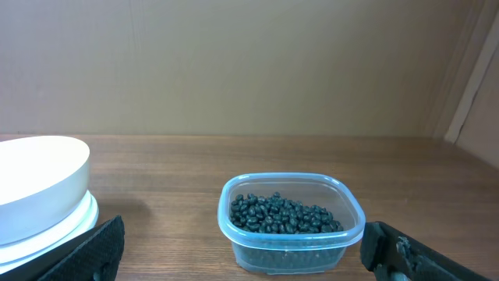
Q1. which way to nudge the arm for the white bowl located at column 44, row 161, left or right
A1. left

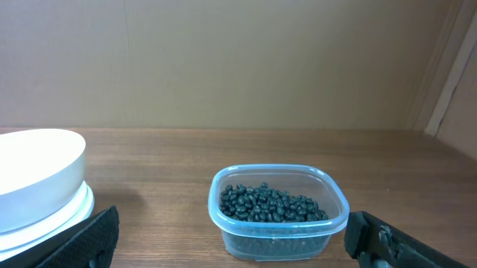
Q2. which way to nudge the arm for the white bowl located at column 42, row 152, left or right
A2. left

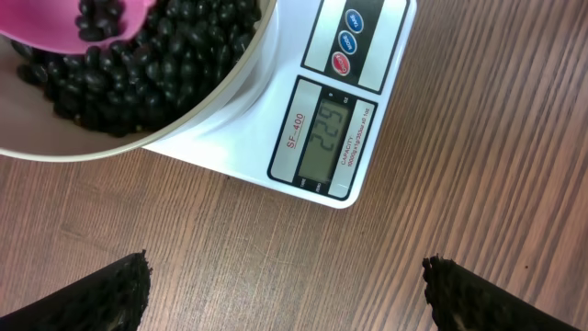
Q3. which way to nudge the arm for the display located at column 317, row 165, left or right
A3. right

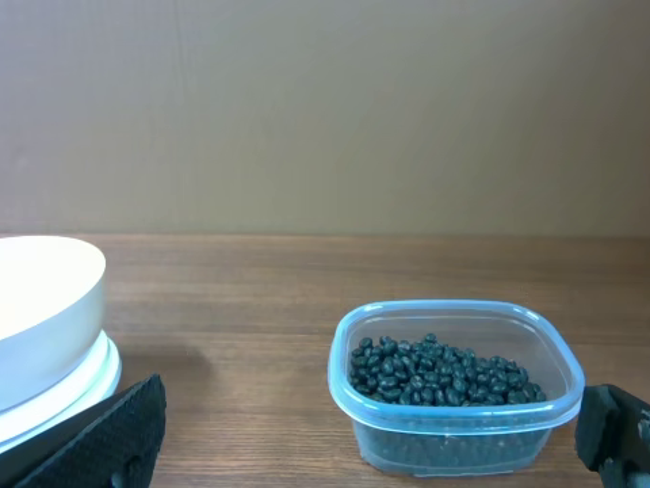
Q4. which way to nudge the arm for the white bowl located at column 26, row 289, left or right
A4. left

